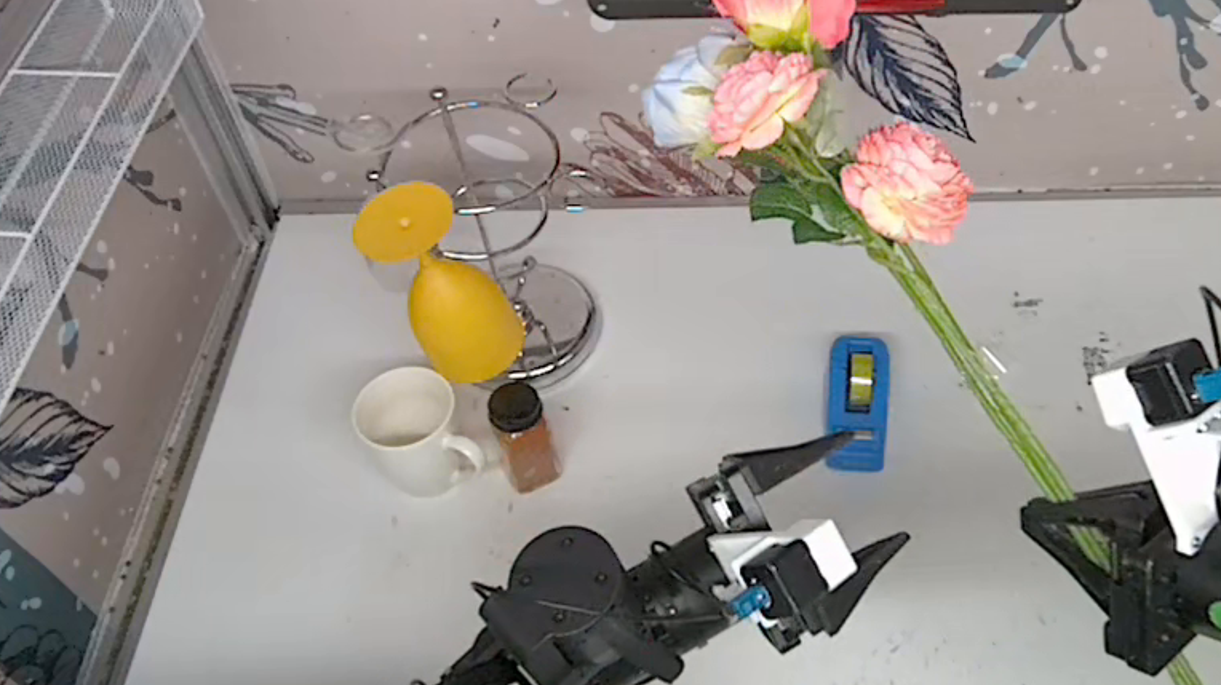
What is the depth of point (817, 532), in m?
0.579
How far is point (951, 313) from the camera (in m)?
0.644
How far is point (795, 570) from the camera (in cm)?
57.1
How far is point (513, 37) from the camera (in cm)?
113.4
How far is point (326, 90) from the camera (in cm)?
117.0
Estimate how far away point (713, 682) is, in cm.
87.9
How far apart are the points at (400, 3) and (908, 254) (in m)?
0.657
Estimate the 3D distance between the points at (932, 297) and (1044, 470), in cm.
11.1
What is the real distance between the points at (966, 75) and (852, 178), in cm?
58.6
